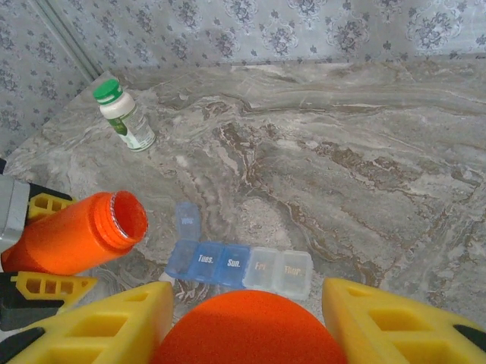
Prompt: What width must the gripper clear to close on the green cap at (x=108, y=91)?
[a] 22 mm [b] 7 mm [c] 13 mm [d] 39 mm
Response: d

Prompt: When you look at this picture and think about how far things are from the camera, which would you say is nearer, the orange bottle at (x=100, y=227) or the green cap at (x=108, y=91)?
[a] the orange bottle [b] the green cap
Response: a

